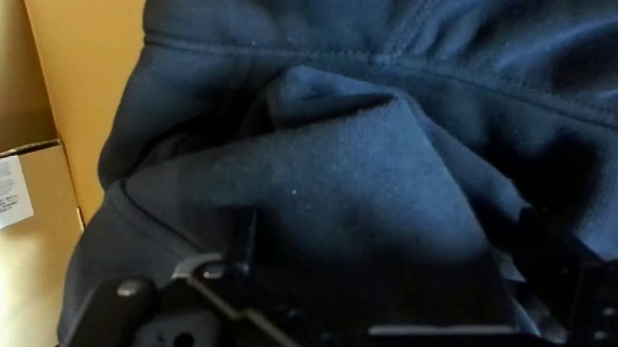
The image puts the surface at 182,76 at a depth of 19.4 cm.
Between the surface at 457,249 and the surface at 229,316, the one closer to the camera is the surface at 229,316.
The surface at 368,13 is at a depth of 17.2 cm.
The camera sees the surface at 421,86 at a depth of 17.7 cm.
The real-world distance between the surface at 229,316 and the surface at 42,282 is approximately 37.2 cm.
